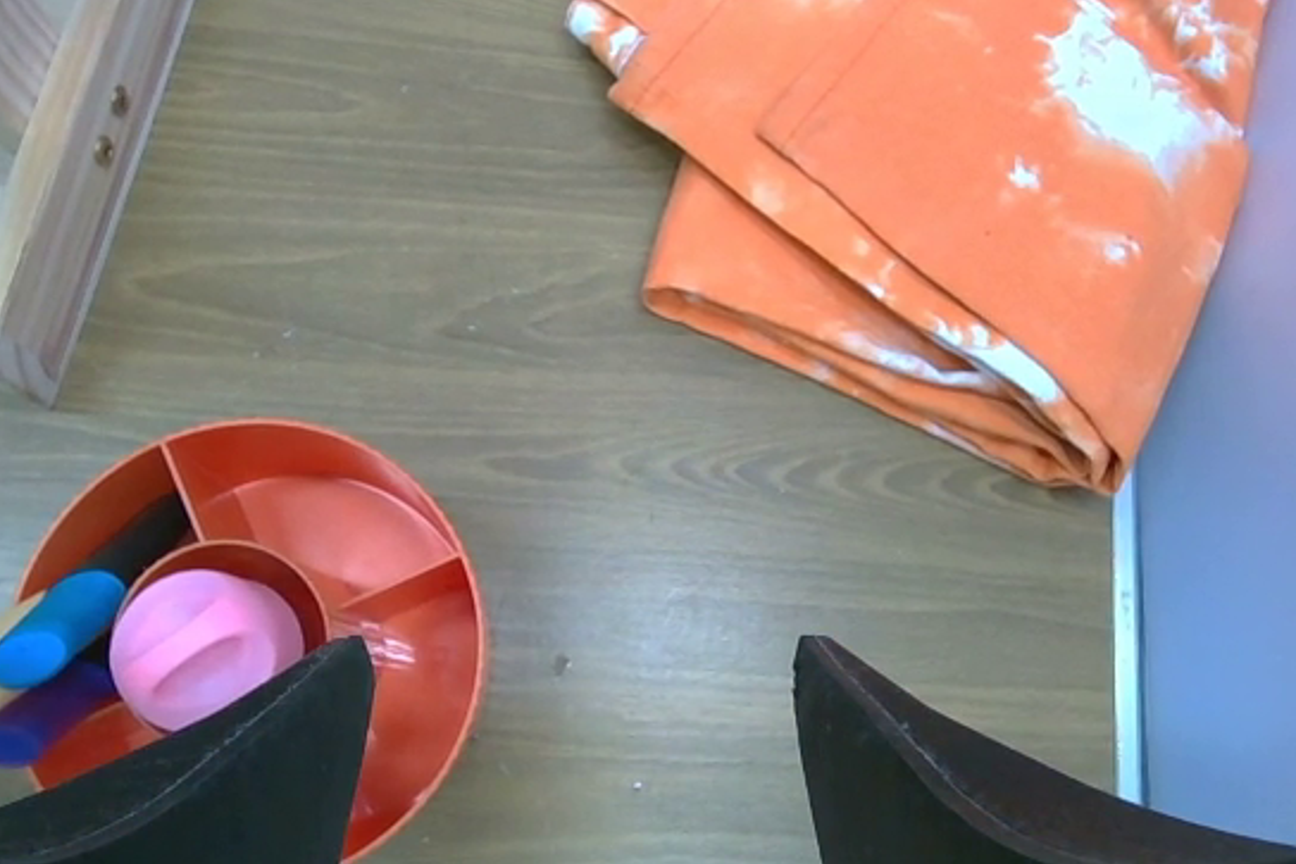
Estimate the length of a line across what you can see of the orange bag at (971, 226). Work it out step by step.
Physical span: about 25.5 cm
Edge pixels: (663, 226), (1228, 226)
Span in the image = 1228 - 663 = 565 px
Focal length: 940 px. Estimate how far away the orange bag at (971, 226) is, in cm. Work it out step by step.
Depth = focal length * physical span / span in the image = 940 * 25.5 / 565 = 42.4 cm
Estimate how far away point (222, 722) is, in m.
0.11
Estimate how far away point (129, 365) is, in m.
0.40
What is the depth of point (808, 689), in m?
0.14
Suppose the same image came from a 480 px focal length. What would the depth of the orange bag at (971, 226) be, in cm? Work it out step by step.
Depth = focal length * physical span / span in the image = 480 * 25.5 / 565 = 21.7 cm
